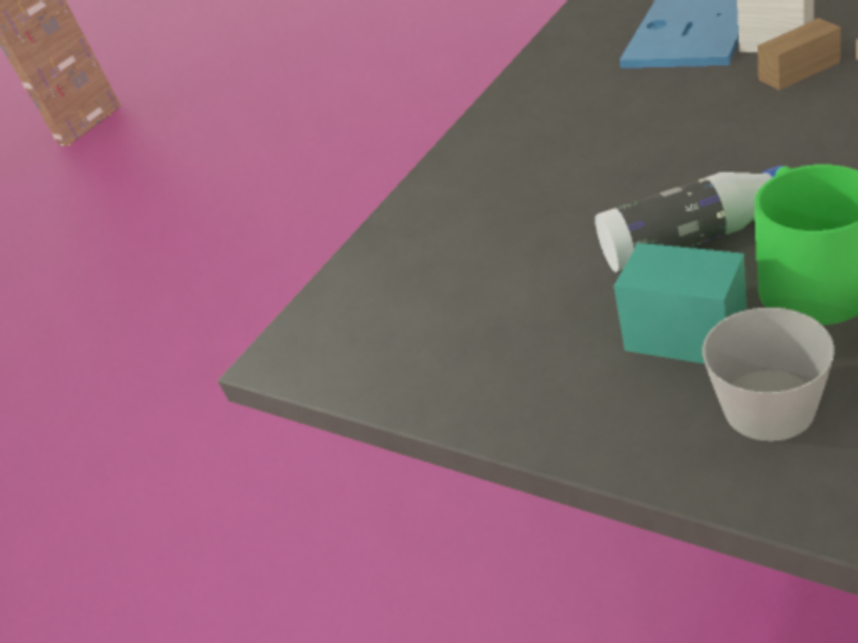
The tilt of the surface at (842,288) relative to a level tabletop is 90°.
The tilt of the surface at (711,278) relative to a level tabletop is 0°.
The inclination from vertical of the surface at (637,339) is 0°.
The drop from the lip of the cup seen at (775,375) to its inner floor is 5.0 centimeters.
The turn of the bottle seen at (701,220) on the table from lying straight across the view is 12°.
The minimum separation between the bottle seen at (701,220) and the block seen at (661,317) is 3.8 centimeters.
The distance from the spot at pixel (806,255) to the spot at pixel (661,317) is 10.7 centimeters.
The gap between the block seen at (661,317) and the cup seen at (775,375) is 0.8 centimeters.
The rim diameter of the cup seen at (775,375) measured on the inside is 7.8 centimeters.
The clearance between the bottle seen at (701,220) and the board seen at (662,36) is 25.6 centimeters.
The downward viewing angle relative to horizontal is 39°.
